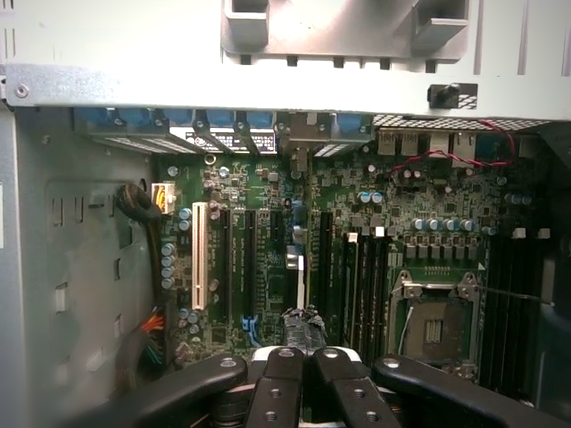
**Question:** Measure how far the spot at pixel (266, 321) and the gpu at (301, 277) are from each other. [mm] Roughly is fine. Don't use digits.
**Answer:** Ninety-one millimetres

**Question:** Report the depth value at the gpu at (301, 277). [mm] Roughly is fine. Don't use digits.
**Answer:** Two hundred twenty-four millimetres

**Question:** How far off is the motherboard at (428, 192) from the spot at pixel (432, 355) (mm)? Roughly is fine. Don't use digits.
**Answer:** One hundred forty millimetres

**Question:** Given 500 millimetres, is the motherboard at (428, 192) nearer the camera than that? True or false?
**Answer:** True

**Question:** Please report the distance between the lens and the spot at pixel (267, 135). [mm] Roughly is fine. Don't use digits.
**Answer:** One hundred eighty-eight millimetres

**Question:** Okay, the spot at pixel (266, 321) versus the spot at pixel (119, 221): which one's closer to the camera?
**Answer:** The spot at pixel (119, 221)

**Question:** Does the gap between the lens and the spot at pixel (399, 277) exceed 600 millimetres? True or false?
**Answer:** False

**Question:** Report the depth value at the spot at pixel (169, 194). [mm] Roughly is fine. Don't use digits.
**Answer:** Two hundred sixty-nine millimetres

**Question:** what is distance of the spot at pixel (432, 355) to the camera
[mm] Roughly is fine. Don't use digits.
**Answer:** Two hundred ninety-nine millimetres

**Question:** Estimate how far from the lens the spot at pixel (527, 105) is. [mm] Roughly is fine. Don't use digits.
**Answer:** One hundred thirty-seven millimetres

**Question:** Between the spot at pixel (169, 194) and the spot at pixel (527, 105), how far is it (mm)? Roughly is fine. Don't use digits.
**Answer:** Two hundred twenty-eight millimetres

